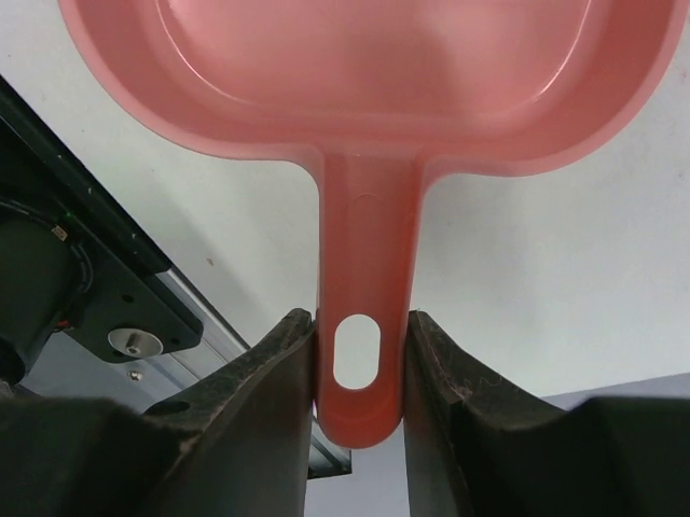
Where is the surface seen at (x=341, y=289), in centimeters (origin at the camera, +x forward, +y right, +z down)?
(11.8, -0.1, 0.8)

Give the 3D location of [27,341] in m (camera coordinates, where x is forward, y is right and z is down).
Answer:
(0.179, -0.118, 0.031)

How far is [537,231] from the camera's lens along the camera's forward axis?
0.21 metres

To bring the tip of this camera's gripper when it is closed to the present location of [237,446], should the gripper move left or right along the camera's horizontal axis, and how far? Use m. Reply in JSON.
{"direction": "left", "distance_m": 0.017}

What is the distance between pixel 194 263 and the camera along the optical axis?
0.767ft

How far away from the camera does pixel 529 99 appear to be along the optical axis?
0.430 ft

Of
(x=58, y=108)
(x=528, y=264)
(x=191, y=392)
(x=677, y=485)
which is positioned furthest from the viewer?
(x=528, y=264)

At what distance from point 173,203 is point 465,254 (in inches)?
5.34

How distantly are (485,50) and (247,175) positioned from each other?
4.19 inches

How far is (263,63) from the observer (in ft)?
0.42

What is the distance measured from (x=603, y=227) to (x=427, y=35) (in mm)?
135

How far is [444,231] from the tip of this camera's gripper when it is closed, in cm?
8.2

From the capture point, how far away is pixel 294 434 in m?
0.10

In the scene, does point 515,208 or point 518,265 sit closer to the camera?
point 515,208

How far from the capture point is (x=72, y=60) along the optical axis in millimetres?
164

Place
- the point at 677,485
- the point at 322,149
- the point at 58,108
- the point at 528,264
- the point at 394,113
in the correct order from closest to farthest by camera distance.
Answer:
the point at 677,485 < the point at 322,149 < the point at 394,113 < the point at 58,108 < the point at 528,264

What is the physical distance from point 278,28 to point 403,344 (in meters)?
0.09

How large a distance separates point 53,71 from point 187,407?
152 millimetres

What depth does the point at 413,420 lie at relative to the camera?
0.10 m

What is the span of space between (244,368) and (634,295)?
0.23 metres

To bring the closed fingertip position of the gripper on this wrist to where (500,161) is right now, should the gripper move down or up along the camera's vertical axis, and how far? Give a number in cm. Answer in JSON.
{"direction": "up", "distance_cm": 4.2}

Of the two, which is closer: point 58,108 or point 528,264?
point 58,108

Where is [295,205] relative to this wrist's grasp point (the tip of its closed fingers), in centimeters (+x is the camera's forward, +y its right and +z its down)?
(5.6, -2.5, -4.1)

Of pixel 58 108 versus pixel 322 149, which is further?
pixel 58 108

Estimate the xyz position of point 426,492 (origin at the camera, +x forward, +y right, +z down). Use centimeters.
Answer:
(7.9, 1.4, 4.0)

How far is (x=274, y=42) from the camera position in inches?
4.93

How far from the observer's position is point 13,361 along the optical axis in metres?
0.18
